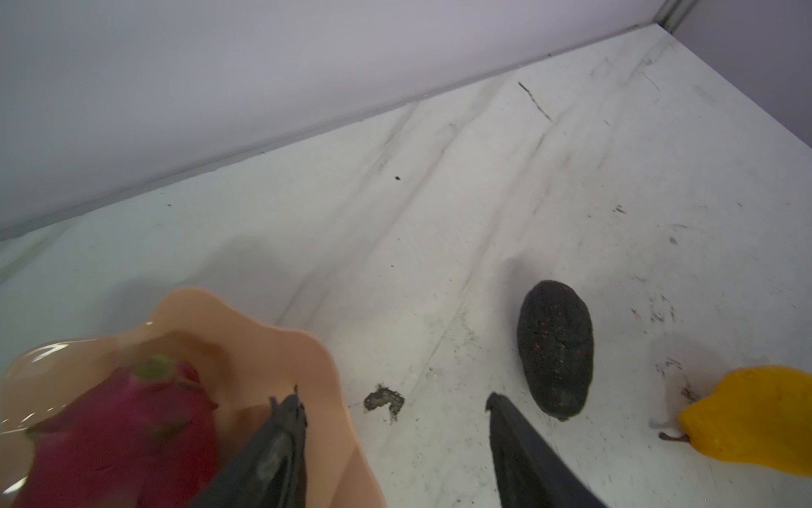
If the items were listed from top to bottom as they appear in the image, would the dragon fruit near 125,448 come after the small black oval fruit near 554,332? Yes.
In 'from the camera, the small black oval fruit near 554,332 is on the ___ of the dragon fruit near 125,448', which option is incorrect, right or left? Left.
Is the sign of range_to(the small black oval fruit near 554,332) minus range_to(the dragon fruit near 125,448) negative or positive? Positive.
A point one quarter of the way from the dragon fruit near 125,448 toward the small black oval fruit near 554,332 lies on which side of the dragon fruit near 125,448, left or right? Right.
